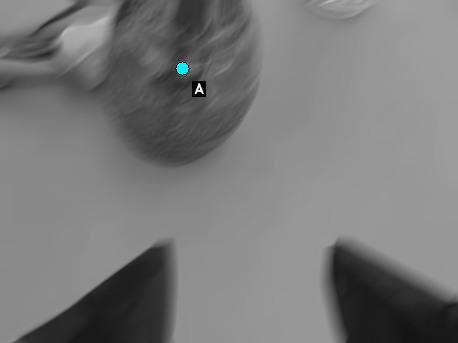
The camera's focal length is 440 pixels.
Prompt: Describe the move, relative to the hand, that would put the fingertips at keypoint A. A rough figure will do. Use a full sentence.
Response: I can touch keypoint A with my fingertips by moving 23 millimeters to the left, 39 millimeters up and 88 millimeters forward.

